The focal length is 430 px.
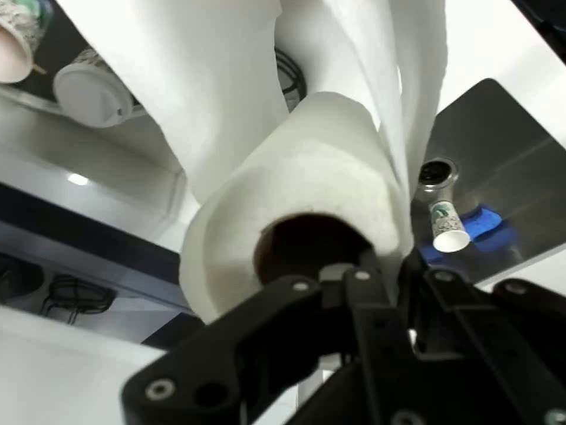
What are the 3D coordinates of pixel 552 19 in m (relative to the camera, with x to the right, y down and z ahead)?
(0.874, -0.627, 1.374)

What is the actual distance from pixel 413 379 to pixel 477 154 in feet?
2.726

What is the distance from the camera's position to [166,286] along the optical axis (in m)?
1.035

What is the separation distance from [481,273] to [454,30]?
0.703m

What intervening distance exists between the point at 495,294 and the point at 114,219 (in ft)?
2.670

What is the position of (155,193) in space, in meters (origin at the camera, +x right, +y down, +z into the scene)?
(-0.240, -0.035, 0.826)

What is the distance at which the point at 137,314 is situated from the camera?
1.135 meters

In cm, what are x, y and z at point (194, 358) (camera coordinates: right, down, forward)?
(-1.9, 3.1, 9.3)

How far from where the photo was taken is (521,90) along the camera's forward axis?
679 mm

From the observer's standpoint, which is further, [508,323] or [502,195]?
[502,195]

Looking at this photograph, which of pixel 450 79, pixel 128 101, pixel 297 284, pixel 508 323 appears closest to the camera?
pixel 508 323

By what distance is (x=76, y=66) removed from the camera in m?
0.539

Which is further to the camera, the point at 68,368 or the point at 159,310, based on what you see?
the point at 159,310

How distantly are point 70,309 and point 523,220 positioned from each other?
1.110 metres

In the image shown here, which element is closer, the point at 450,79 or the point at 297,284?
the point at 297,284

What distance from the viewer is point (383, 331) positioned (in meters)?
0.094

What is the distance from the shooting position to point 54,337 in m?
0.647

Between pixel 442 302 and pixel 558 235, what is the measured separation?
104.2 centimetres

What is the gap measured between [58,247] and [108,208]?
0.687 ft

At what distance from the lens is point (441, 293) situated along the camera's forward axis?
0.118m

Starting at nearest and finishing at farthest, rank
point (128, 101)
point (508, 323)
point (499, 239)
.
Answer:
point (508, 323)
point (128, 101)
point (499, 239)

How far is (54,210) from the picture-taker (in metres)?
0.849

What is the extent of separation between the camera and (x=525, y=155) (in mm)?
798
